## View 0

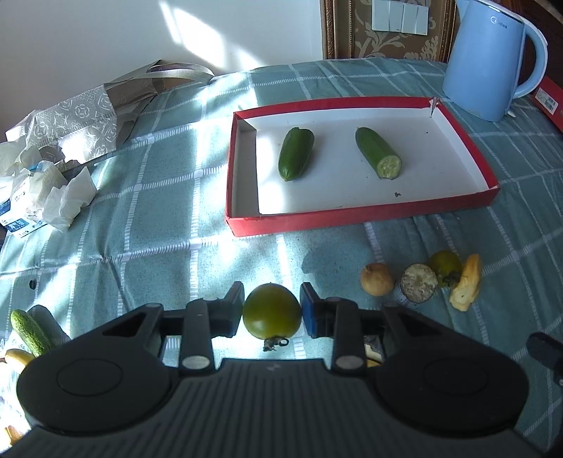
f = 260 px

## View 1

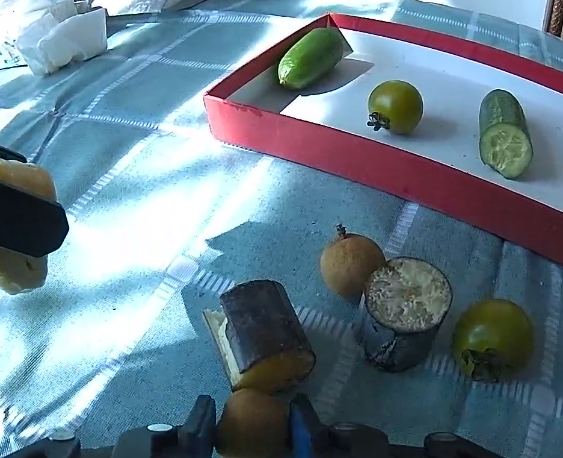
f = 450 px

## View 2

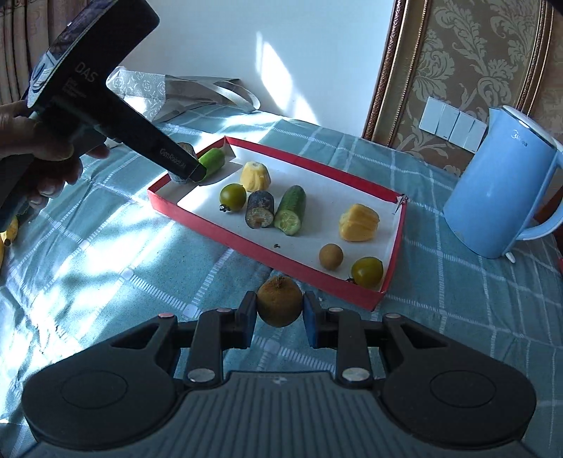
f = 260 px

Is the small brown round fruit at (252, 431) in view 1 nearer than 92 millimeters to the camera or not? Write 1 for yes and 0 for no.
0

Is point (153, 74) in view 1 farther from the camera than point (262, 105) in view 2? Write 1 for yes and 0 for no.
0

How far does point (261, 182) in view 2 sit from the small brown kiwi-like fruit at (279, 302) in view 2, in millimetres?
~243 millimeters

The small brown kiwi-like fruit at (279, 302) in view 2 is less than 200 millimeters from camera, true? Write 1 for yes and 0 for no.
1

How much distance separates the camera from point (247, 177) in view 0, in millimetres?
~308 millimeters

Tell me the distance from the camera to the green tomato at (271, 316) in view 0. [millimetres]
~130 millimeters

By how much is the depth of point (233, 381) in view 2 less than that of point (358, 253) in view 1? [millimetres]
133 millimeters

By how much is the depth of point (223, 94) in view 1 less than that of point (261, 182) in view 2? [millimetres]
62 millimeters

